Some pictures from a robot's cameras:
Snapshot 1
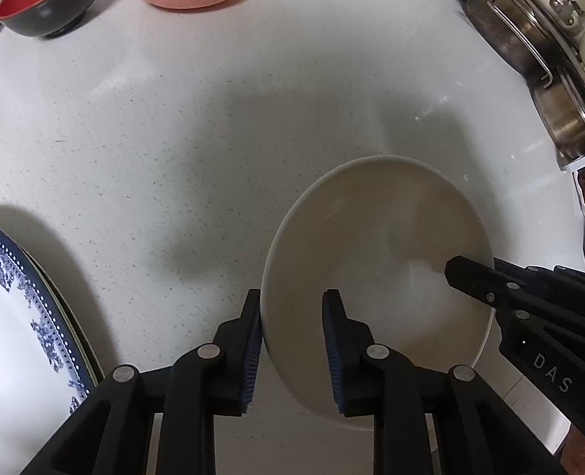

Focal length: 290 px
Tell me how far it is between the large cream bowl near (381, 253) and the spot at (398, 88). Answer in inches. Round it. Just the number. 6
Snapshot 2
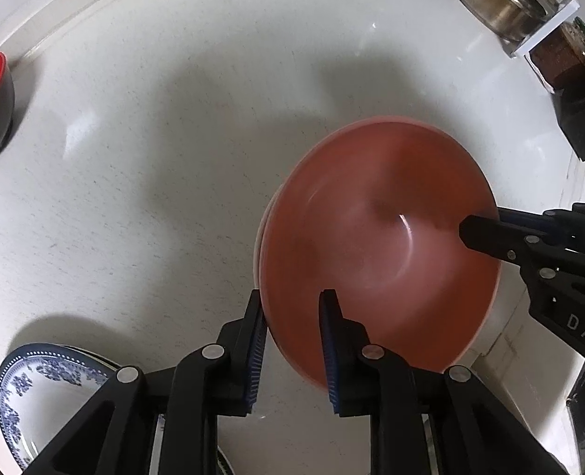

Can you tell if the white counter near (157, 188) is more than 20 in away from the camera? Nope.
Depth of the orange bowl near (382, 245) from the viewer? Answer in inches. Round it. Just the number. 6
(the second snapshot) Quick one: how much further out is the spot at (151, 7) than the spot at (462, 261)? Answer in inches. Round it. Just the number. 2
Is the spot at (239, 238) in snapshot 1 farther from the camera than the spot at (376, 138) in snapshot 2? Yep.
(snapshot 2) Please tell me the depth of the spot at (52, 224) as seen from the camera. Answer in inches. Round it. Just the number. 6
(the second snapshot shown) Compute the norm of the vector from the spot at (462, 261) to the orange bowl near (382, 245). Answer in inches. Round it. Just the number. 2
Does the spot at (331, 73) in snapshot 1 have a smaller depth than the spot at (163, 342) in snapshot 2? Nope.
